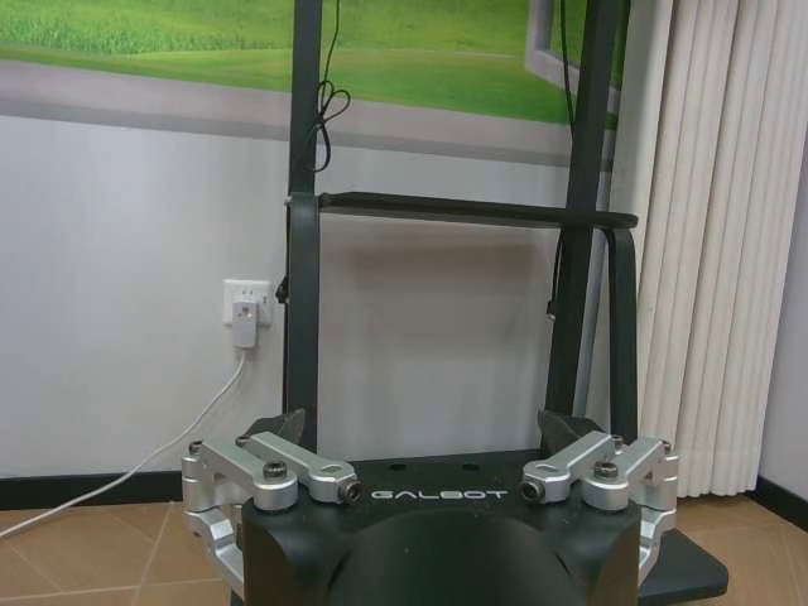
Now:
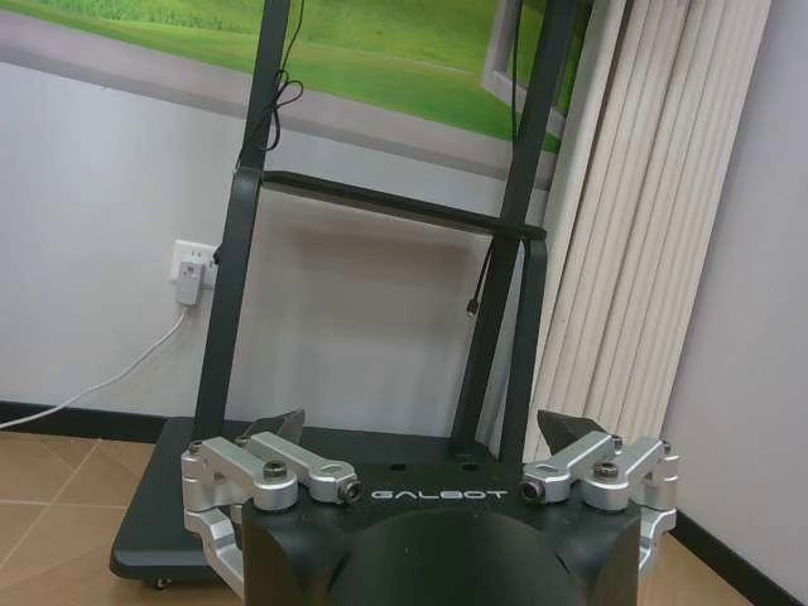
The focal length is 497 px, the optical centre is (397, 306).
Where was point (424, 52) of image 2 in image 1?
[461, 41]
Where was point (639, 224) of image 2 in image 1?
[719, 193]
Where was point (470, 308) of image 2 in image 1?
[550, 310]
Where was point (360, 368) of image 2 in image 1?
[433, 388]
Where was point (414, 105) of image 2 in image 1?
[457, 99]
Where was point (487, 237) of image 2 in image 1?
[555, 231]
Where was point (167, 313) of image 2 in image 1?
[225, 360]
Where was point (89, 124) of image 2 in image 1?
[119, 170]
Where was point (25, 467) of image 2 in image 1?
[104, 546]
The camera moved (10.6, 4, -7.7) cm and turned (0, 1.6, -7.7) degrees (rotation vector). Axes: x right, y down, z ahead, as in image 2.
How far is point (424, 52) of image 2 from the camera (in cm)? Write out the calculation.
Match in image 1: (461, 41)
Lens distortion: small
Corrected for the turn = (461, 41) rotated by (0, -1.6, 7.7) degrees = (482, 52)
Shift in x = 482 - 424 = 58 px
Pixels from centre = 482 - 397 = 85 px
Depth = (focal length × move right - pixels from centre × move ahead) / shift = (497 × 10.6 - 85 × (-7.7)) / 58 = (5268.2 - (-654.5)) / 58 = 5922.7 / 58 = 102.1 cm
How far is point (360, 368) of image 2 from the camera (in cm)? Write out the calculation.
Match in image 1: (433, 388)
Lens distortion: small
Corrected for the turn = (433, 388) rotated by (0, -1.6, 7.7) degrees = (408, 391)
Shift in x = 408 - 360 = 48 px
Pixels from centre = 408 - 397 = 11 px
Depth = (focal length × move right - pixels from centre × move ahead) / shift = (497 × 10.6 - 11 × (-7.7)) / 48 = (5268.2 - (-84.7)) / 48 = 5352.9 / 48 = 111.5 cm
